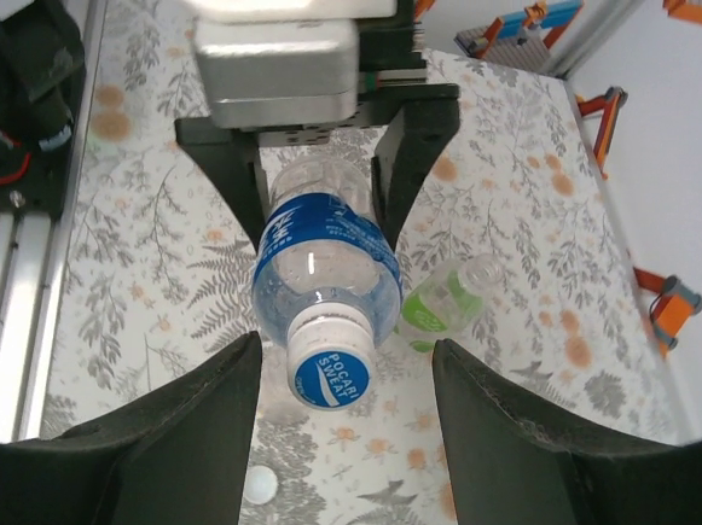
[request] Camera distance of the green bottle at <448, 301>? Tell me briefly.
[reply] The depth is 16.4 inches.
[request] Checking alignment with the green bottle at <448, 301>: does the arm go left or right? Tell me briefly.
[reply] Right for the green bottle at <448, 301>.
[request] Estimate how far the white cap at <330, 349> sits to the left or right of the gripper tips. Tell me briefly.
[reply] About 0.2 inches left, I think.
